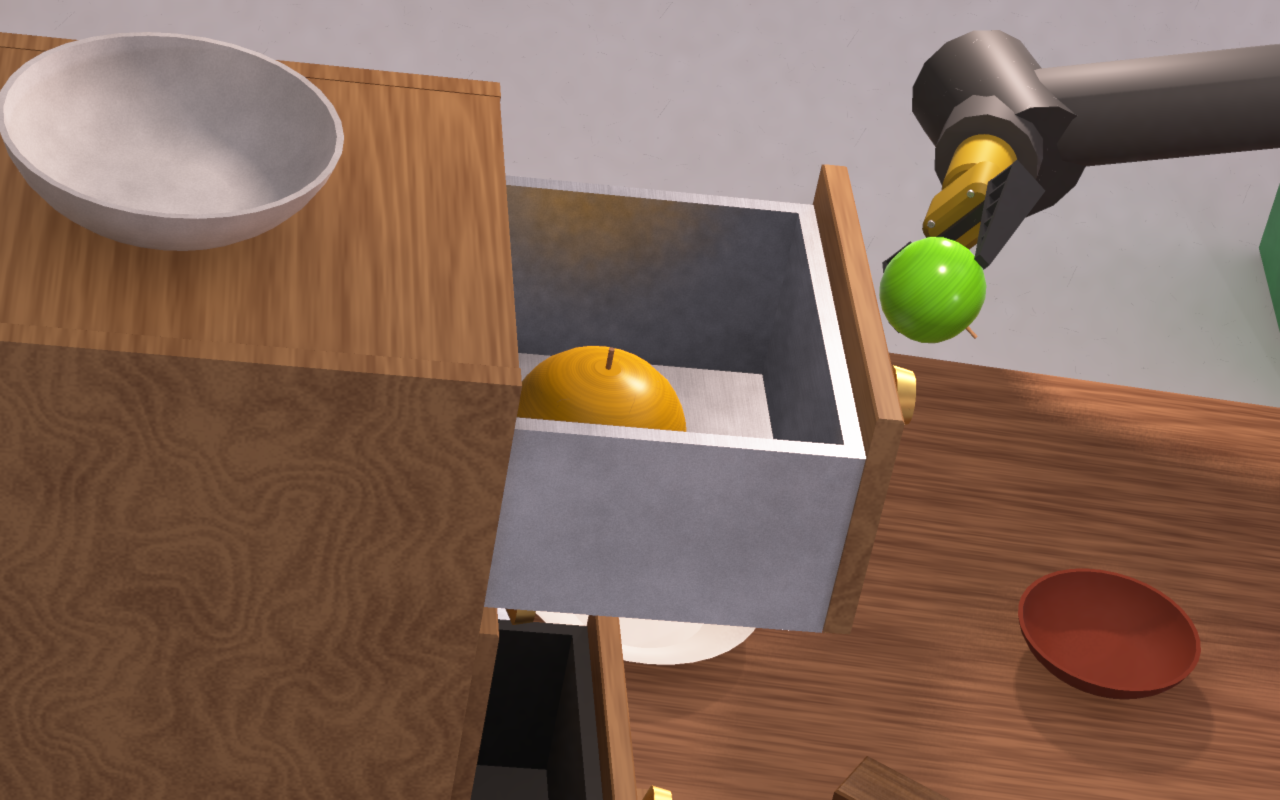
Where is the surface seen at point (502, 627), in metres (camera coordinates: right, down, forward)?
(-0.069, 0.115, 1.667)

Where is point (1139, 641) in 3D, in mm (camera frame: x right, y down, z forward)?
(321, 155, 2123)

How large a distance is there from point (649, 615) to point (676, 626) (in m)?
0.641

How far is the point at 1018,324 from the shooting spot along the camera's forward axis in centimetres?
363.4

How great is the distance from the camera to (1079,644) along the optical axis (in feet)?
6.931

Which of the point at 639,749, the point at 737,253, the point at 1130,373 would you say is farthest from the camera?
the point at 1130,373

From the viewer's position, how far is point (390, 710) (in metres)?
1.419

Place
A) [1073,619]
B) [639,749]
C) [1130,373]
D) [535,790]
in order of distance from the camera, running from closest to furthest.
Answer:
1. [535,790]
2. [639,749]
3. [1073,619]
4. [1130,373]

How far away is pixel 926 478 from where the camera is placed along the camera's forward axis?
2.237 m

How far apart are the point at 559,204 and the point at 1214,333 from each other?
7.453 feet

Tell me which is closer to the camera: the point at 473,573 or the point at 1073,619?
the point at 473,573

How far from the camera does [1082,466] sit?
2.277 meters

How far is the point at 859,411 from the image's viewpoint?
1400mm

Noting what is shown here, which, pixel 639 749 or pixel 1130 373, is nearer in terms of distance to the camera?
pixel 639 749

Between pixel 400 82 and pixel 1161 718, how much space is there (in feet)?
2.633

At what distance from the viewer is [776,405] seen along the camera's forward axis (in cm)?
154.0

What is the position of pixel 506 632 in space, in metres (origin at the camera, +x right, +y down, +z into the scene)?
(-0.067, 0.117, 1.667)

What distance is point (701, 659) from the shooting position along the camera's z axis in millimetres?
2014

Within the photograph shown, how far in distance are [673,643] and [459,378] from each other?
75.4 cm

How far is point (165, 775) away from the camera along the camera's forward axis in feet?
4.698

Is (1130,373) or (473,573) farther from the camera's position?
(1130,373)

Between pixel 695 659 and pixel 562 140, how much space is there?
183.8 cm

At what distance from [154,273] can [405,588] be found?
16.8 cm
